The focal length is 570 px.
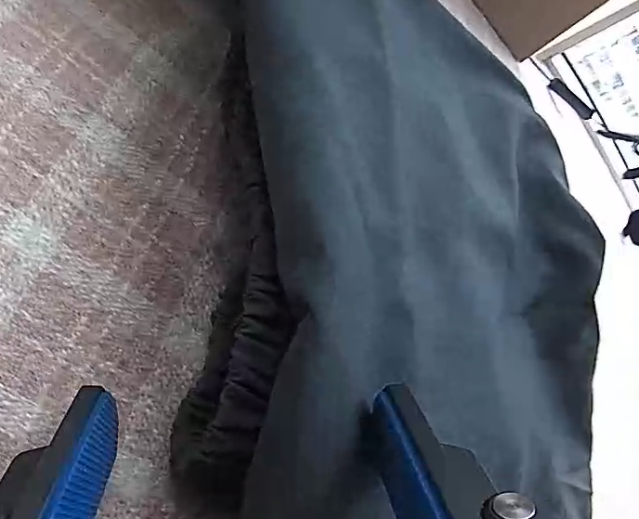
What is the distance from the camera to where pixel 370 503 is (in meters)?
0.12

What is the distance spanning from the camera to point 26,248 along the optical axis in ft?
0.42

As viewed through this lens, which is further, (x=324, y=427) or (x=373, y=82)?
(x=373, y=82)

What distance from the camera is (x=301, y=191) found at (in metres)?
0.14

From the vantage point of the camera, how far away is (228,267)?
0.17m

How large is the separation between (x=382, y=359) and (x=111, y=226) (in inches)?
3.14

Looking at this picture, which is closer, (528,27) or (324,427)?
(324,427)

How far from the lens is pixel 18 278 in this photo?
0.12m

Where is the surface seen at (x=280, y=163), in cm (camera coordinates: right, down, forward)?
(-1.0, -2.4, 14.0)

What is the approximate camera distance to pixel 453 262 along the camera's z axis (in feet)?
0.54

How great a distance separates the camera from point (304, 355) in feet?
0.40

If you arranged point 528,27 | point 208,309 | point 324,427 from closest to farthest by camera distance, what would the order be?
1. point 324,427
2. point 208,309
3. point 528,27

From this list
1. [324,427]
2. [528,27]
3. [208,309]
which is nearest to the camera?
[324,427]

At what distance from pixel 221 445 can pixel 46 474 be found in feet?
0.18

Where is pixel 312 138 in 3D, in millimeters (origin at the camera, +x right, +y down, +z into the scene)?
(-1, -30, 141)

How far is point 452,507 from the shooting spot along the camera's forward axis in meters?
0.08

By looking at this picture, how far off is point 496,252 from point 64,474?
0.481ft

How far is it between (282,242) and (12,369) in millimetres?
72

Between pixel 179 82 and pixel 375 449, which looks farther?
pixel 179 82

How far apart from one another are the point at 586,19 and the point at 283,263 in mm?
545

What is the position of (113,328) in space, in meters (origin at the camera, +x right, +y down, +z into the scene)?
(-0.053, 0.018, 0.140)

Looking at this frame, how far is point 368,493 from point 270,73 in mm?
109

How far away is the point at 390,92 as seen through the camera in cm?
16.9
